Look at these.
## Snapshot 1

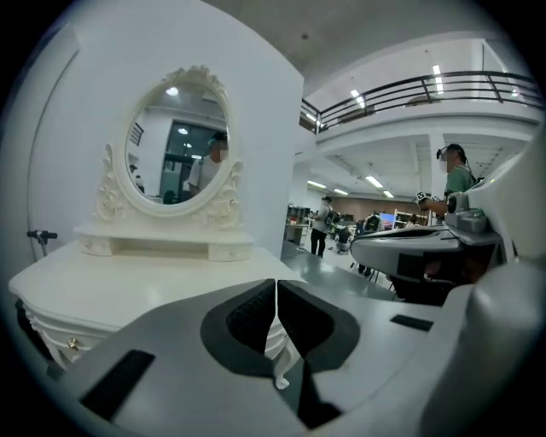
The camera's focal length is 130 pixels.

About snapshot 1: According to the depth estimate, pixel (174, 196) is 454 millimetres from the camera.
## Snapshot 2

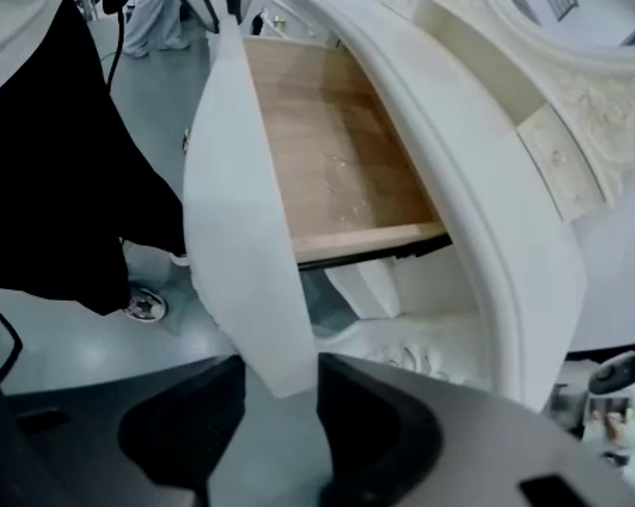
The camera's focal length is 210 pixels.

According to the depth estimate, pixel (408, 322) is 224 millimetres from the camera.
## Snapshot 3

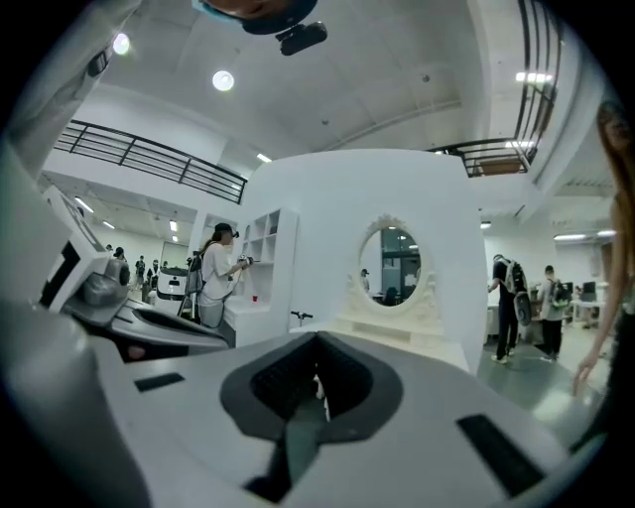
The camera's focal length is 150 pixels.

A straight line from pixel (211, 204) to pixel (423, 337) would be 3890 millimetres long.
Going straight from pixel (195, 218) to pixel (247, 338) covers 2721 millimetres.
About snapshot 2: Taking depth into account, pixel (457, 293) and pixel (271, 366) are 178 millimetres apart.
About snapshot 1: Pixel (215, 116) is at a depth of 475 millimetres.
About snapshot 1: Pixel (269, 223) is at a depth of 730 millimetres.
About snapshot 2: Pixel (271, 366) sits 91 millimetres from the camera.
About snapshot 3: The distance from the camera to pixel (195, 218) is 2496 millimetres.
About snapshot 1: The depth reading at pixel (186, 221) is 467 millimetres.
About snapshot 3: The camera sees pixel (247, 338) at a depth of 1207 millimetres.
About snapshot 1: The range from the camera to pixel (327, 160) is 3408 millimetres.
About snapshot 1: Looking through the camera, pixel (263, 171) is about 657 millimetres away.
